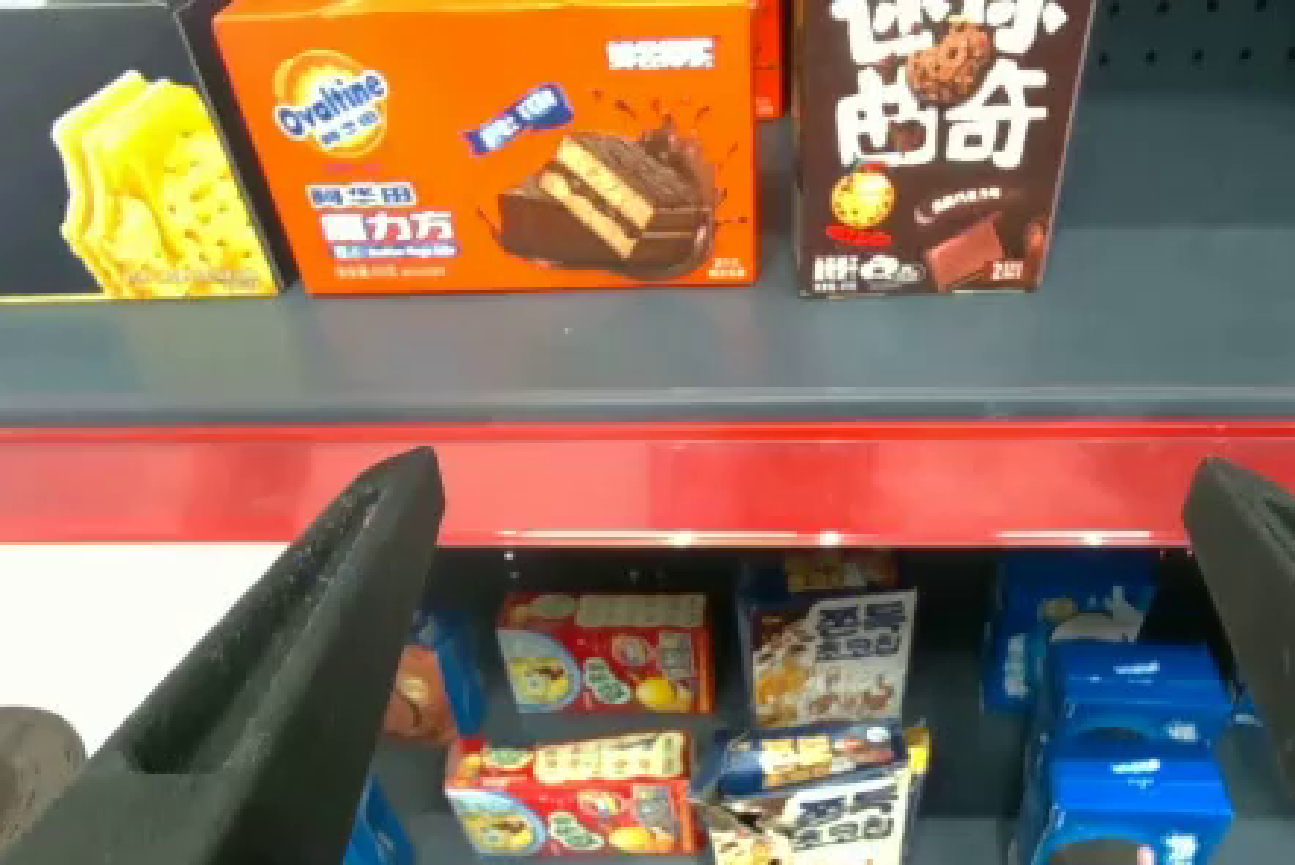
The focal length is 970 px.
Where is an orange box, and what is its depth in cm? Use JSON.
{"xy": [508, 142], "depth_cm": 32.3}
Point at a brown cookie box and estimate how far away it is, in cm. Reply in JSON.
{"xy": [936, 83], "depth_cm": 30.4}
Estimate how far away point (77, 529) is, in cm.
33.0
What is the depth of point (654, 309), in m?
0.350
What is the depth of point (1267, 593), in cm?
10.7
